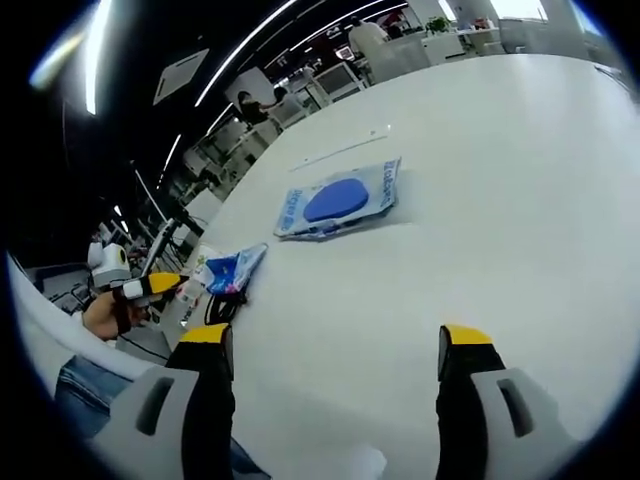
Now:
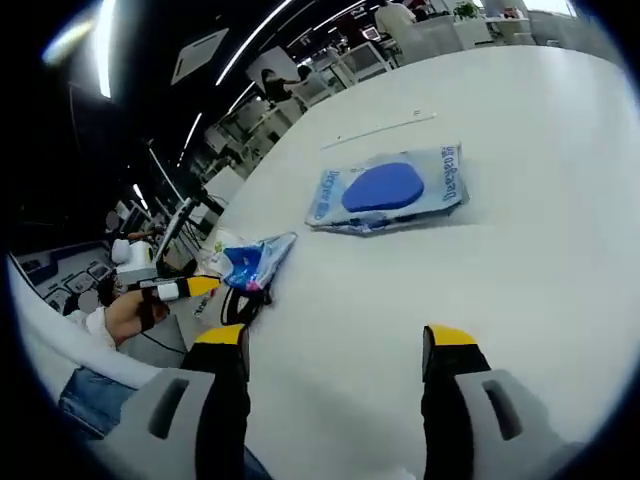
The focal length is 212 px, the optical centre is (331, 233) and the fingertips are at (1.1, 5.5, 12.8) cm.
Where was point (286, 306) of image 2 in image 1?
[259, 304]
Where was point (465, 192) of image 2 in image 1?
[396, 196]
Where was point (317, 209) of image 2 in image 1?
[283, 222]
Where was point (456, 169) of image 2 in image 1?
[392, 179]
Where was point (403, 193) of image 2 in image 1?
[351, 203]
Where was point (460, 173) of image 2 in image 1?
[395, 182]
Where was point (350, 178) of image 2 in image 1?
[311, 194]
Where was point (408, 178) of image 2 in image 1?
[356, 190]
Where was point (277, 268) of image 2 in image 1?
[251, 274]
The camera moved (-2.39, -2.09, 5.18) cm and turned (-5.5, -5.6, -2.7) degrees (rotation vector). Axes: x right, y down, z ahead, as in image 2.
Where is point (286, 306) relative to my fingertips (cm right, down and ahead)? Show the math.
Match in image 1: (259, 304)
Lens distortion: small
Without the rotation = (259, 304) rotated by (5.5, 5.6, 2.7) degrees = (280, 278)
Disparity in y = 278 - 306 = -28 px
Pixels from centre = 278 - 233 = 45 px
Depth = (focal length * move down - pixels from centre * move ahead) / disparity = (212 * (-2.09) - 45 * 5.18) / (-28) = (-443.08 - 233.1) / (-28) = -676.18 / (-28) = 24.1 cm
Right of the camera ~ -5.4 cm
Down from the camera ~ 8.9 cm
Offset = (right, down, depth) - fingertips = (-5.4, 8.9, 24.1) - (1.1, 5.5, 12.8) = (-6.5, 3.4, 11.3) cm
If I closed now, would that point be between the fingertips? no
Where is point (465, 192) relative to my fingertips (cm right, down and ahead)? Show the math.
Match in image 1: (396, 196)
Lens distortion: too large to triangulate
Depth by eye ~ 15.9 cm
Right of the camera ~ 12.0 cm
Down from the camera ~ -3.7 cm
Offset = (right, down, depth) - fingertips = (12.0, -3.7, 15.9) - (1.1, 5.5, 12.8) = (10.9, -9.2, 3.1) cm
If I closed now, would that point be between the fingertips? no
